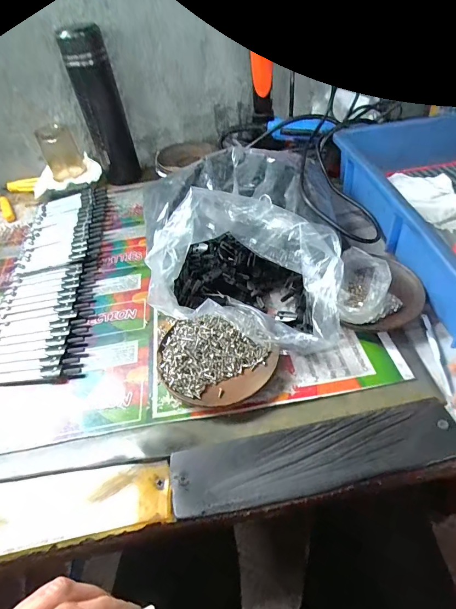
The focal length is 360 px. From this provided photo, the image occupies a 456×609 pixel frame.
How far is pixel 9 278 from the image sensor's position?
473 millimetres

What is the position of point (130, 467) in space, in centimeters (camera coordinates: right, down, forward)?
(-7.8, 13.0, 28.9)

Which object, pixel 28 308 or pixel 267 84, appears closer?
pixel 28 308

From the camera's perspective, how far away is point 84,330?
0.401 meters

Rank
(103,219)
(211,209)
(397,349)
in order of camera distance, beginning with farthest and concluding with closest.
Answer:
(103,219), (211,209), (397,349)

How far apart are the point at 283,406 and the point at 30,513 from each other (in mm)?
216

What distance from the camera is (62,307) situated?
0.425 metres

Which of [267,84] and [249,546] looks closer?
[267,84]

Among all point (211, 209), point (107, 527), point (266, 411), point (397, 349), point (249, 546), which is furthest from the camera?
point (249, 546)

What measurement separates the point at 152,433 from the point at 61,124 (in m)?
0.542

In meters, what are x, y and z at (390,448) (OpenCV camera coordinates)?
(0.126, 0.111, 0.279)

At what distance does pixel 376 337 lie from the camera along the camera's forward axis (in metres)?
0.359

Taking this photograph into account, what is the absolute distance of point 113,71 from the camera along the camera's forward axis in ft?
1.834

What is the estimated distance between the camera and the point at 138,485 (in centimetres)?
28.2

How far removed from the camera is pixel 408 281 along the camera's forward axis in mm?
387

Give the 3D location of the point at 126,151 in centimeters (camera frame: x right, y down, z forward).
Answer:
(-17.5, -26.4, 62.4)

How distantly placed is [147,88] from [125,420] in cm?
54.0

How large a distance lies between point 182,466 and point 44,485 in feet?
0.372

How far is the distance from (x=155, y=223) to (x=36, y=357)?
0.678 ft

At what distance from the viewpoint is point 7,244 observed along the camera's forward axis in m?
0.536

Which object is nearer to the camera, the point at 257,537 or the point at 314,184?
the point at 314,184

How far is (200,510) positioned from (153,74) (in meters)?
0.622

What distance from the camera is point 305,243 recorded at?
0.376m
